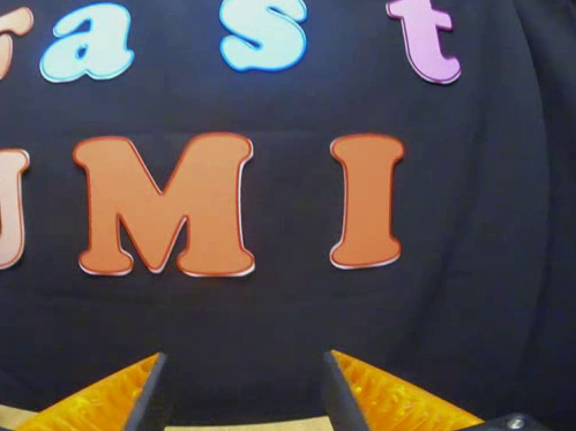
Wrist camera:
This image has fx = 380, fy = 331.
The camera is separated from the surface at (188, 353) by 29.2in.
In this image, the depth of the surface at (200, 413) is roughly 29.5in.
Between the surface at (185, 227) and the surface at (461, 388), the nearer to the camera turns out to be the surface at (185, 227).
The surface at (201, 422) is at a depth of 29.6in.
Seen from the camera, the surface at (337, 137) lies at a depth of 29.4in.
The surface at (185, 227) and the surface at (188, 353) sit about 12.3in from each other.
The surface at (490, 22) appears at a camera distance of 31.1in.
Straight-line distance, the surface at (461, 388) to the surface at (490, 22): 44.6in.
